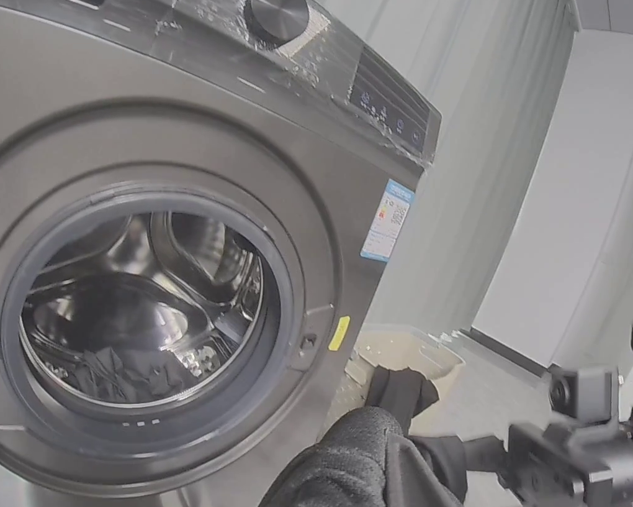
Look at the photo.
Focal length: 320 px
Is the spot at [293, 289] less than 0.85 m away from where the picture was taken?
A) No
B) Yes
Answer: B
What depth would a depth sensor at the camera report for the spot at [605, 12]?
A) 1.62 m
B) 0.75 m
C) 0.35 m
Answer: A
In this picture, how far from the camera is the spot at [622, 73]?
A) 8.38 m
B) 1.71 m
C) 2.90 m
D) 4.93 m
Answer: B
depth of the spot at [525, 173]
A) 3.01 m
B) 2.08 m
Answer: B
What distance is the spot at [141, 478] from the camera at?
A) 0.22 m
B) 0.35 m
Answer: B
What is the distance between the camera and the spot at [581, 188]?
A) 1.94 m
B) 3.33 m
Answer: A
Give me the depth of the spot at [137, 424].
A) 0.82 m
B) 1.77 m
C) 3.82 m
D) 0.38 m
Answer: D
